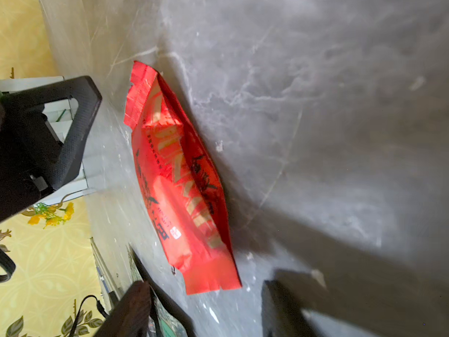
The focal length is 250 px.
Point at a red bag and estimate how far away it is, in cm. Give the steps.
Pixel: (177, 176)
Opposite edges: (145, 64), (211, 290)
Size in the image = √((211 − 145)² + (290 − 64)²) = 235 px
True size ≈ 11.3 cm
Depth = focal length × true size ÷ size in the image = 250 × 11.3 ÷ 235 = 12.0 cm
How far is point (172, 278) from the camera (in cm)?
18.9
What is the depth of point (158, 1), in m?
0.12
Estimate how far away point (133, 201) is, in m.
0.23
